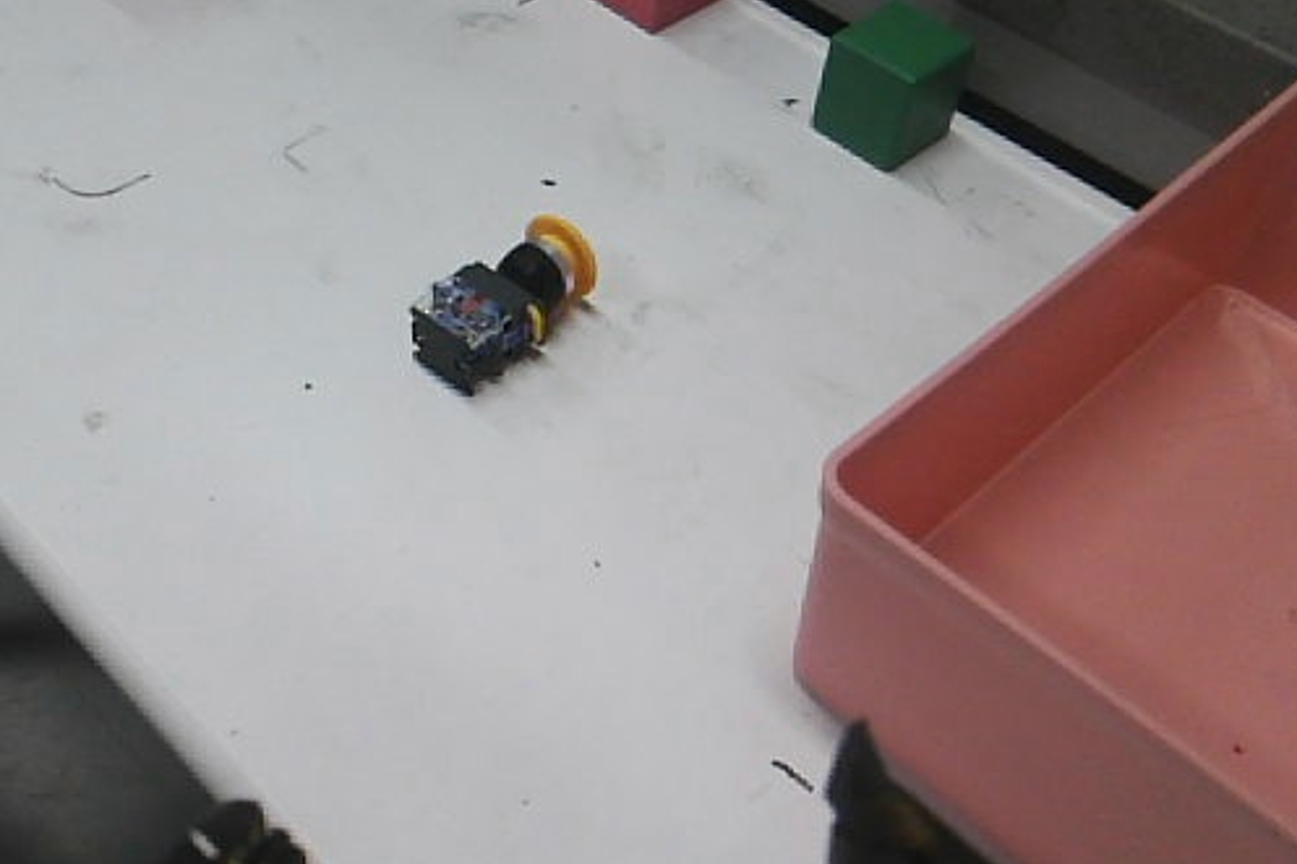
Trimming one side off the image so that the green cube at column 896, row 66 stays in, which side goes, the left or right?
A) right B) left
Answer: B
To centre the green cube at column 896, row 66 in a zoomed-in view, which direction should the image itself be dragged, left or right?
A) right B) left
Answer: B
